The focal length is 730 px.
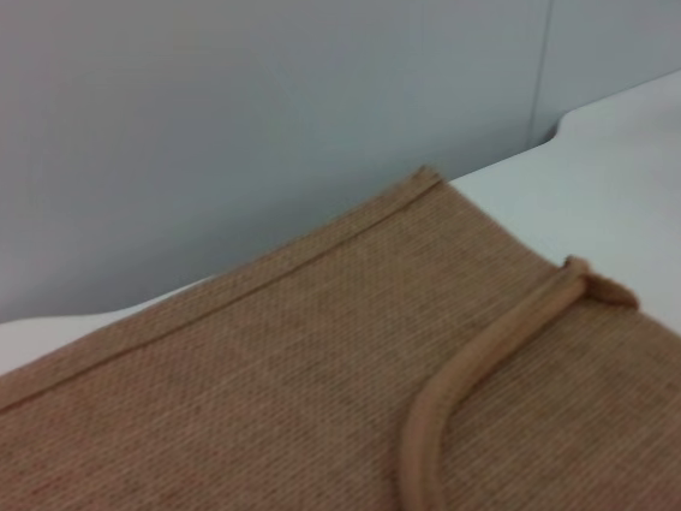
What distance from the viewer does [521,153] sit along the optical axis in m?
0.51

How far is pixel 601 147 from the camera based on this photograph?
0.51 metres

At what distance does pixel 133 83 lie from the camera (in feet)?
1.11

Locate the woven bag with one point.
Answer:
(217, 386)

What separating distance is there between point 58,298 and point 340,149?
0.18 metres

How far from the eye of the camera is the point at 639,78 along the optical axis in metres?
0.59

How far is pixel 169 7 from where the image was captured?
331mm

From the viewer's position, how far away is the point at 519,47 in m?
0.48

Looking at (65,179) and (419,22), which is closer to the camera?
(65,179)

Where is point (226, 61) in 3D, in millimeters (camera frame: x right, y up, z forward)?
(-56, 95, 361)

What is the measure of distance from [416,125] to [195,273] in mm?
166

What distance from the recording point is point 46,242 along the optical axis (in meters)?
0.35

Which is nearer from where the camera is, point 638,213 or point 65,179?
point 65,179

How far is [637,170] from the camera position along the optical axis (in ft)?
1.59

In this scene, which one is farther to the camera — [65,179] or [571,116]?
[571,116]

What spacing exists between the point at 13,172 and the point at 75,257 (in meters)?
0.06

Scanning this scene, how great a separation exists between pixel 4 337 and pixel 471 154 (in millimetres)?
315

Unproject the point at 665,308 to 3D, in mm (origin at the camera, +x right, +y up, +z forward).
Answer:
(158, -26, 364)
